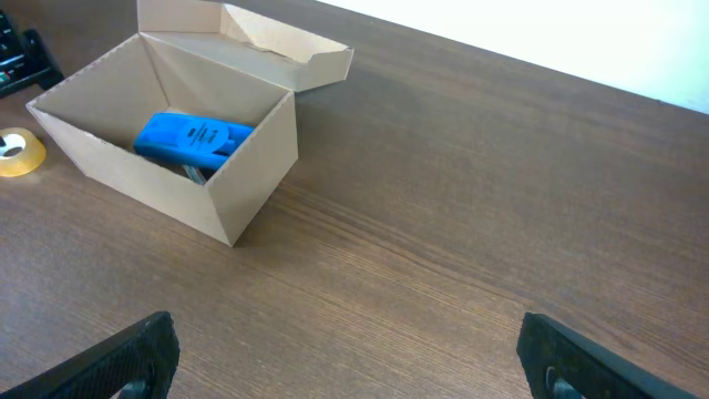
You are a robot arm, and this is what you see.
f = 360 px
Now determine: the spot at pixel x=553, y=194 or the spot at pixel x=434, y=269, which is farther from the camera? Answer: The spot at pixel x=553, y=194.
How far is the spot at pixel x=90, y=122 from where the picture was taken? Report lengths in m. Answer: 0.37 metres.
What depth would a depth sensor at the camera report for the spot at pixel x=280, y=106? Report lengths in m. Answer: 0.34 metres.
